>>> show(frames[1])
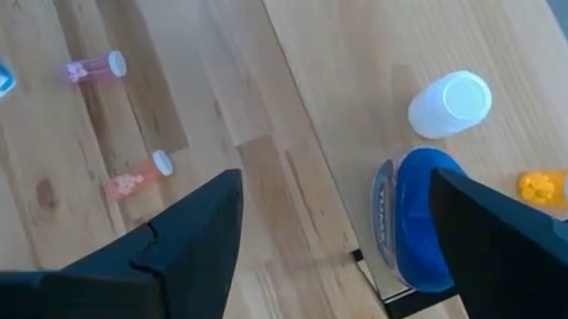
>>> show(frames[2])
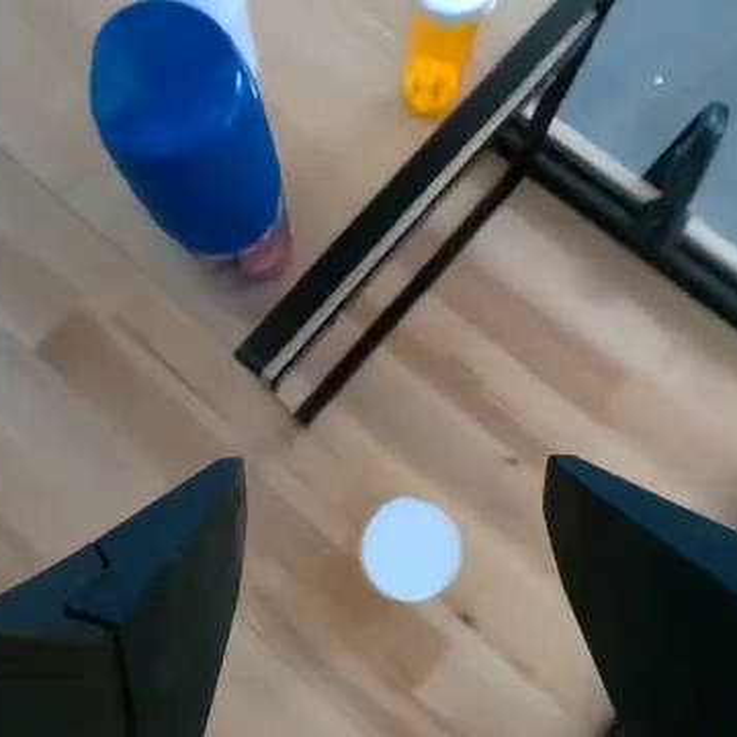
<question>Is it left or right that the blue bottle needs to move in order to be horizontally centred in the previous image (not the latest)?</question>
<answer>left</answer>
